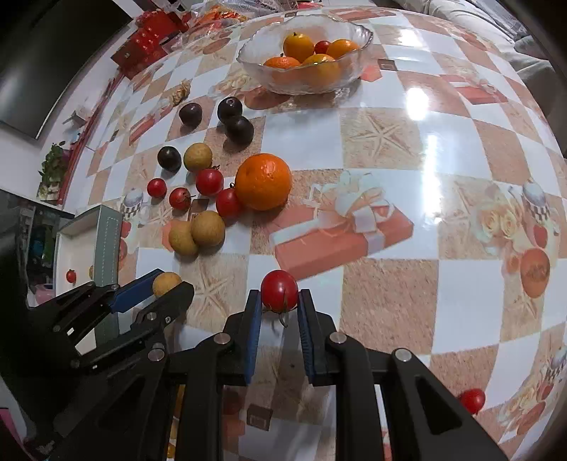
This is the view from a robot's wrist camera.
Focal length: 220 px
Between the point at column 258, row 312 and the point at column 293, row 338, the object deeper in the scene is the point at column 293, row 338.
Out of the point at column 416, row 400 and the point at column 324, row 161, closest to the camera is the point at column 416, row 400.
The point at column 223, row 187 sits 17.1 cm from the camera.
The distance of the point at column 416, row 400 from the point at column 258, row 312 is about 7.9 cm.
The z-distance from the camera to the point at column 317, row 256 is 14.1 cm.
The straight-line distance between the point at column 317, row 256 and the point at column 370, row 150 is 8.9 cm.
